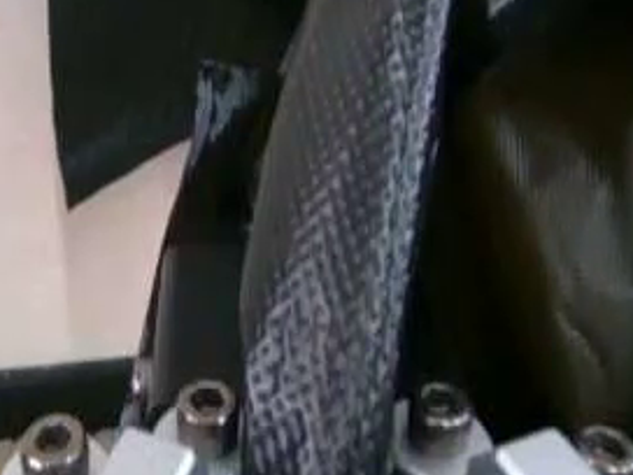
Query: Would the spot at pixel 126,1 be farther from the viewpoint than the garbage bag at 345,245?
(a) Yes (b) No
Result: (a)
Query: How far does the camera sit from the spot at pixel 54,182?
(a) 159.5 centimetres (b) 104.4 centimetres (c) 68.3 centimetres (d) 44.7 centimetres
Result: (d)
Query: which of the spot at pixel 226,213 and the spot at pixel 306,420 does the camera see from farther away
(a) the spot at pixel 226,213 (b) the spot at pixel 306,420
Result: (a)
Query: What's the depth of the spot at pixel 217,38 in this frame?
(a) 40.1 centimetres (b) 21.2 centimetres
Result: (a)
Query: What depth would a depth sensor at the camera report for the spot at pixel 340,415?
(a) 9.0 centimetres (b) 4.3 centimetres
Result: (a)
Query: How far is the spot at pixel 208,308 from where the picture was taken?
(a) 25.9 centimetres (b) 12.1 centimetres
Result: (b)
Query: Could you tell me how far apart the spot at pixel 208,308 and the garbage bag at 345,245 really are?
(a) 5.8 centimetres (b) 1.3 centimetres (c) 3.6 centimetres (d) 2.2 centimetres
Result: (c)
